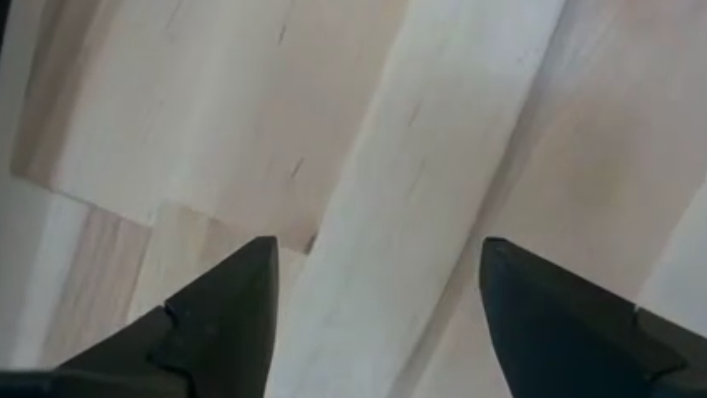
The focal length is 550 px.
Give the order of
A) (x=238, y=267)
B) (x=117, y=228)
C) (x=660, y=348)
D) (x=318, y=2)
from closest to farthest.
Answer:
(x=660, y=348) → (x=238, y=267) → (x=318, y=2) → (x=117, y=228)

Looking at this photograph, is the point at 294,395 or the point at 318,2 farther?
the point at 294,395

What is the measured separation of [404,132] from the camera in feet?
0.462

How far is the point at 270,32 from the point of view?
0.134 metres

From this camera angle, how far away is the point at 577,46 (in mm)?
133

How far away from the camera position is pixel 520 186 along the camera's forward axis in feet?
0.474

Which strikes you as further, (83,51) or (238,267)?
(83,51)

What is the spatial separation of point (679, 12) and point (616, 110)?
26 mm

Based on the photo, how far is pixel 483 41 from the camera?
13.3 cm

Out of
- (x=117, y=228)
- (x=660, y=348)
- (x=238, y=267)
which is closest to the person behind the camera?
(x=660, y=348)

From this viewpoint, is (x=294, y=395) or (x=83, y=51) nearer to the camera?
(x=83, y=51)

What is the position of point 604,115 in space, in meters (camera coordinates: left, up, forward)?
(-0.063, 0.021, 0.138)

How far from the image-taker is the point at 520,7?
13.0cm

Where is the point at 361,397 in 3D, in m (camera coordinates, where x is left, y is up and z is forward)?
(-0.002, -0.059, 0.167)

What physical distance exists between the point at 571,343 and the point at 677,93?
90mm

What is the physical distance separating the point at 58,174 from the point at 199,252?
4.5cm

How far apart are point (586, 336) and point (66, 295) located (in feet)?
0.475

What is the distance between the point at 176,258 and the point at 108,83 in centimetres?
5.2

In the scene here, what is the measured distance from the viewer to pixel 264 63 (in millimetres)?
136

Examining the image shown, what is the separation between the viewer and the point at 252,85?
0.138 metres

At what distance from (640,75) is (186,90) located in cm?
11.4

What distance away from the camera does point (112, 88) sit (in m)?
0.139

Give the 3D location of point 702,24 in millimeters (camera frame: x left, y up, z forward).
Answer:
(-83, 42, 130)
